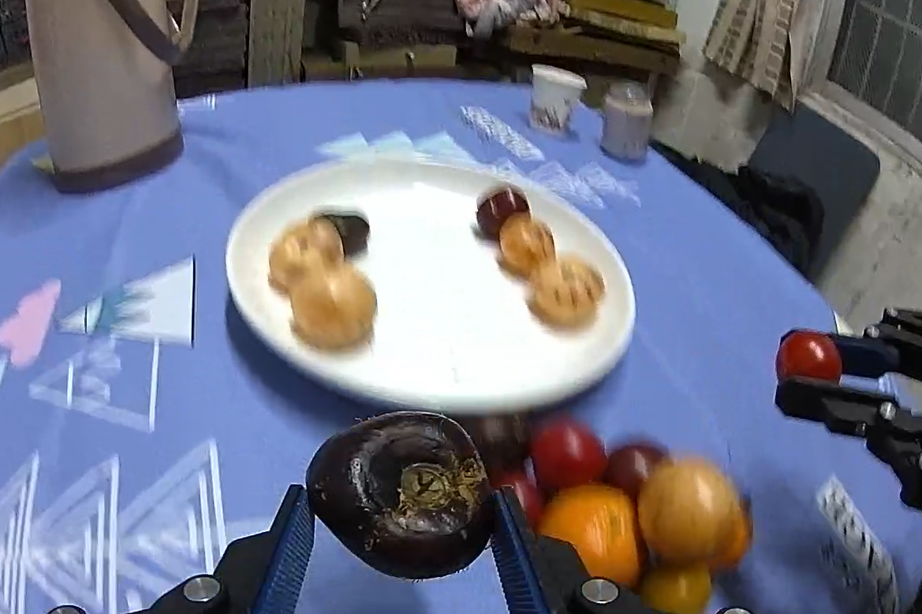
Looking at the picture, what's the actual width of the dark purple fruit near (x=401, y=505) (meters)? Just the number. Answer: 0.043
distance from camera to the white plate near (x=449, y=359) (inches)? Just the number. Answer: 10.4
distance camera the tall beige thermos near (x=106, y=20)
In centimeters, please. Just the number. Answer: 28.6
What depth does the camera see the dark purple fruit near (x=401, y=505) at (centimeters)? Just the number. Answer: 10.9
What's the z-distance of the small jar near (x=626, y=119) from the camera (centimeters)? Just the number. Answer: 49.4
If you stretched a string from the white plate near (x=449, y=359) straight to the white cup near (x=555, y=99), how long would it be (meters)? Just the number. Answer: 0.466
